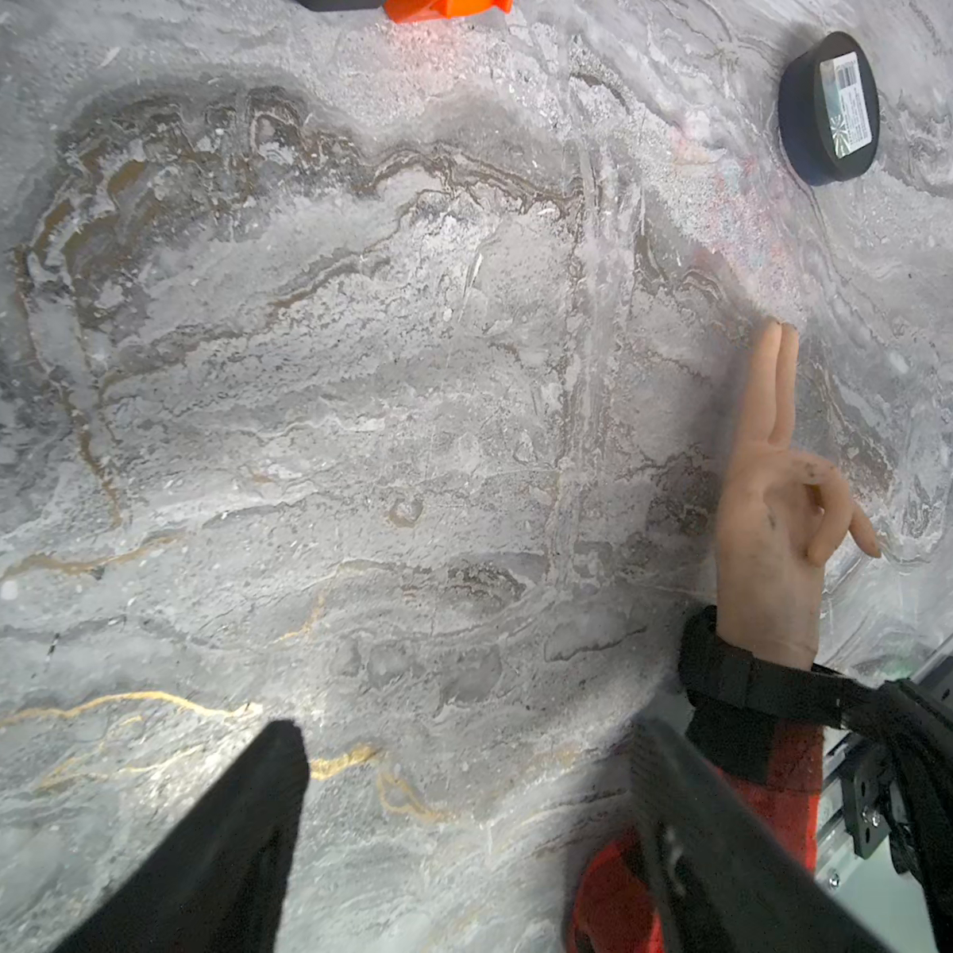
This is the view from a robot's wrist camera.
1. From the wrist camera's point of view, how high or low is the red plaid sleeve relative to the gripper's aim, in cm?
Nudge it 20.5 cm down.
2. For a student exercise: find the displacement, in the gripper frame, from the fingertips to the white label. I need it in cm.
The move is 23.1 cm right, 13.6 cm up and 33.2 cm forward.
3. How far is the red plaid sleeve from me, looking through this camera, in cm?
I'd estimate 24.8 cm.
